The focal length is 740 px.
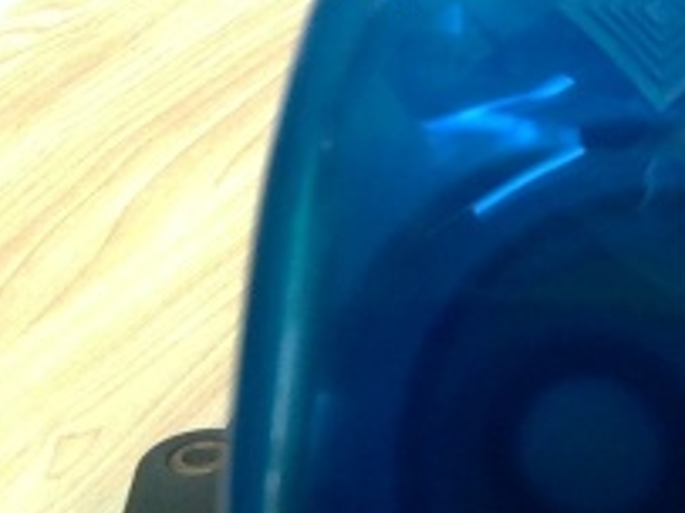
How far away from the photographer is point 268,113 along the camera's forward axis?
297 mm

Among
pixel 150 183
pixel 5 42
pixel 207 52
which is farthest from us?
pixel 5 42

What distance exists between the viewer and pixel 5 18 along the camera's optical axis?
0.35m

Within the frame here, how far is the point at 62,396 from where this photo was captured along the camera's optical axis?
255 mm

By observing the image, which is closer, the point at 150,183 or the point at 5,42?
the point at 150,183

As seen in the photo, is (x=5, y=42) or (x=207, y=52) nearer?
(x=207, y=52)

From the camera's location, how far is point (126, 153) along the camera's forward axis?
30.0 cm

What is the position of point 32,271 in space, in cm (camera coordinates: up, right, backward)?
(-0.6, -11.1, -28.1)

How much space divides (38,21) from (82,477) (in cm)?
20.6

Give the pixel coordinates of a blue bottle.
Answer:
(683, 349)

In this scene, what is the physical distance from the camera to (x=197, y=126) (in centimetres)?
30.0

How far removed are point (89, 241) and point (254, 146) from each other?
0.229ft

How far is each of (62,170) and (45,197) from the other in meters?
0.01

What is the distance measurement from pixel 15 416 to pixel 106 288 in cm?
5.2

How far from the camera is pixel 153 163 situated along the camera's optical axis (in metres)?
0.29

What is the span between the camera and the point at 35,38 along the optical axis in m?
0.34

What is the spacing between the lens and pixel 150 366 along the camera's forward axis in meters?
0.25

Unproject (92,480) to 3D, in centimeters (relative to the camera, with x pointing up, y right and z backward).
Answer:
(-7.2, -7.8, -23.9)
